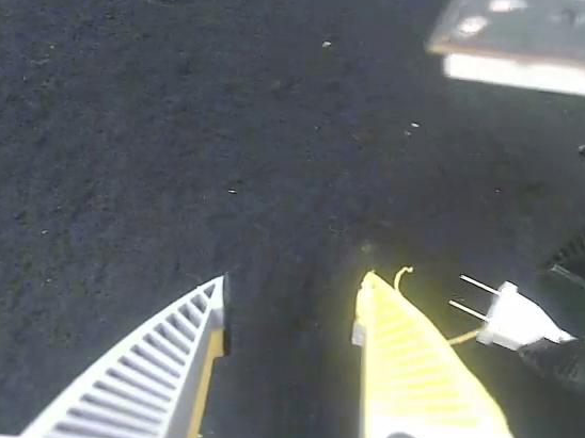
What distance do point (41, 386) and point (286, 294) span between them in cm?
8.6

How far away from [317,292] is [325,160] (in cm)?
6.1

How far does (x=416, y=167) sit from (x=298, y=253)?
0.228 ft

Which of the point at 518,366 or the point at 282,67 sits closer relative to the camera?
the point at 518,366

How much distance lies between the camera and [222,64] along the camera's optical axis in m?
0.232

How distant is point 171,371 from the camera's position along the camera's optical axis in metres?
0.091

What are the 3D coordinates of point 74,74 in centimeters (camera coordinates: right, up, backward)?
(-9.8, 6.5, -21.6)

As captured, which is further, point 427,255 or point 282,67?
point 282,67

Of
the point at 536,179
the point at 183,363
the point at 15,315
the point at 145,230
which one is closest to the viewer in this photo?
the point at 183,363

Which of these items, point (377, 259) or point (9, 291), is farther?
point (377, 259)

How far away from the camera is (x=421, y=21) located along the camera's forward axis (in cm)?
26.7

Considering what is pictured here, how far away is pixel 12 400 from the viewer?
0.149 metres

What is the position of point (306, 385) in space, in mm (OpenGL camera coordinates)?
(5, -56, -164)

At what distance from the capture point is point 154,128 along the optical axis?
0.208m

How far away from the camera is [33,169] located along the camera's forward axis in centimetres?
18.9

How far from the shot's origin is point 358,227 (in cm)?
19.7

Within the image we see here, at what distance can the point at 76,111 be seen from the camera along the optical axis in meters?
0.206

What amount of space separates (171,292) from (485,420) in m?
0.119

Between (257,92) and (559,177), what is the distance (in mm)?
142

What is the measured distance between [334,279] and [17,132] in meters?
0.142

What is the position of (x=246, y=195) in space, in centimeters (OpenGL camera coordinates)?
(-1.9, 1.0, -19.7)

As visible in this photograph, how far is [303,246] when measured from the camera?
0.622 feet

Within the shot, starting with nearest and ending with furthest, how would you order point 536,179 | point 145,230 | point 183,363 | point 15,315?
point 183,363 < point 15,315 < point 145,230 < point 536,179
